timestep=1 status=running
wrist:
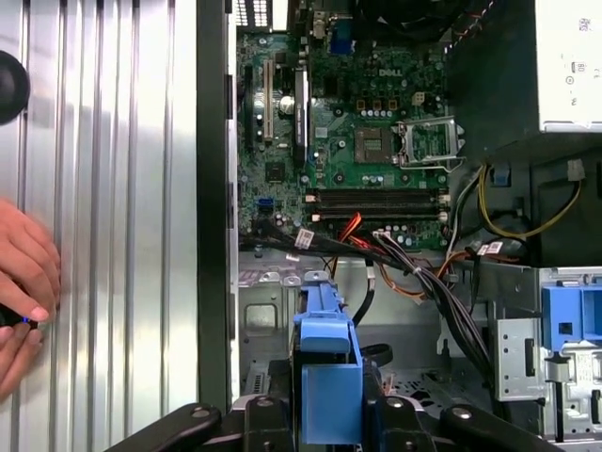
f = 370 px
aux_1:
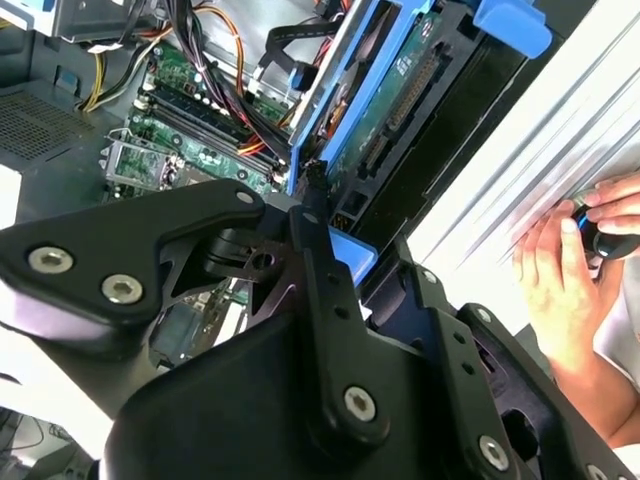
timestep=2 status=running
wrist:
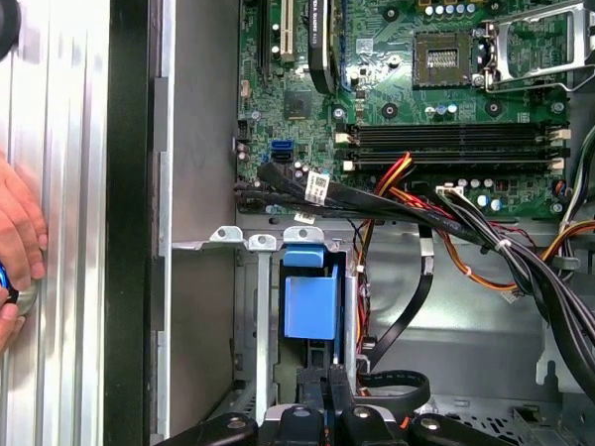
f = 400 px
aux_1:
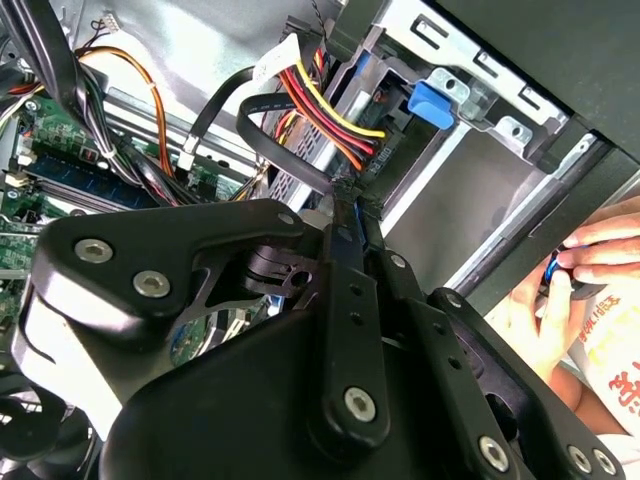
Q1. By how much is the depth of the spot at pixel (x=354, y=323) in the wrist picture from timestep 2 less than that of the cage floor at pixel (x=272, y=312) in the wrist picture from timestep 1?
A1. 24.7 centimetres.

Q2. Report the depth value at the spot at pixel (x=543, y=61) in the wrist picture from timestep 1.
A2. ~29.3 centimetres.

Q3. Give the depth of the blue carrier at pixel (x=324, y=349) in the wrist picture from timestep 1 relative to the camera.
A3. ~12.7 centimetres.

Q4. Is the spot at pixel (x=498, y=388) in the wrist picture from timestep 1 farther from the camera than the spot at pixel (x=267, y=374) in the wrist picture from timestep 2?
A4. Yes.

